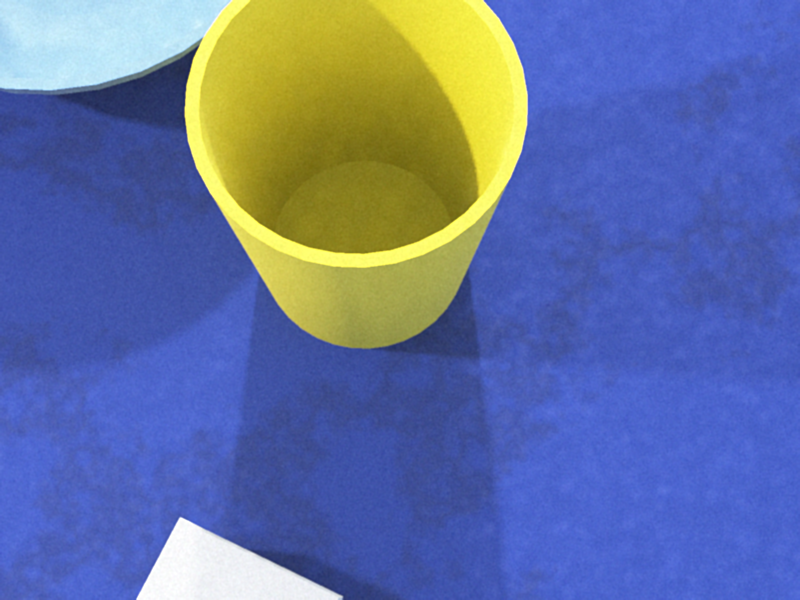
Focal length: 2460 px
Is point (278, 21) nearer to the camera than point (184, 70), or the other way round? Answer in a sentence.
Point (278, 21) is nearer the lens.
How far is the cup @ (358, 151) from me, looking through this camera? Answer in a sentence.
It's 66.0 cm away.
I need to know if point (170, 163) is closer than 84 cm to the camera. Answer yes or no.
yes
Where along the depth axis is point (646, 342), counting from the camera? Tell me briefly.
Somewhere near 65.3 cm.
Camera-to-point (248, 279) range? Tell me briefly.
Maybe 65.9 cm.
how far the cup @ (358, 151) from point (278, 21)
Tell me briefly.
Looks like 7.9 cm.
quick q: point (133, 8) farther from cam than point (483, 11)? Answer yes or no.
yes
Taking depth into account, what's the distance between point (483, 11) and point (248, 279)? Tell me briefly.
Best guess: 12.4 cm.
